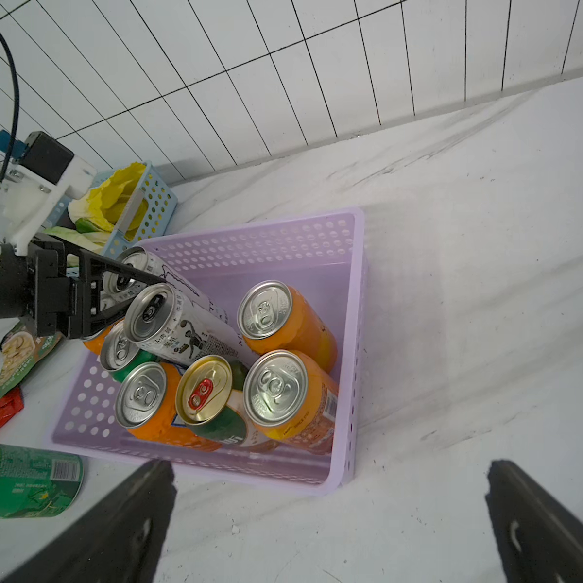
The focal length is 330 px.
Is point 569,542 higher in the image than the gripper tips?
No
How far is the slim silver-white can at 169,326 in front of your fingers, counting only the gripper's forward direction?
6.9 inches
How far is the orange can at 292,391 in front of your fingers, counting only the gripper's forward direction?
4.9 inches
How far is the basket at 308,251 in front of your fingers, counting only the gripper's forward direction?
13.2 inches
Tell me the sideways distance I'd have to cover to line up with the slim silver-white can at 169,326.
Left 5.5 inches
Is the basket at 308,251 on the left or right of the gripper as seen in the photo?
Left
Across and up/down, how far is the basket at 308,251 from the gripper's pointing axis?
Left 1.2 inches, down 2.3 inches
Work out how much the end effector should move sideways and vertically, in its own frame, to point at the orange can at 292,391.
Left 1.2 inches, down 3.3 inches
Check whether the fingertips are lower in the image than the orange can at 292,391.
Yes
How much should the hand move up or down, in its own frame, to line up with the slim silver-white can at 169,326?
Down 2.5 inches
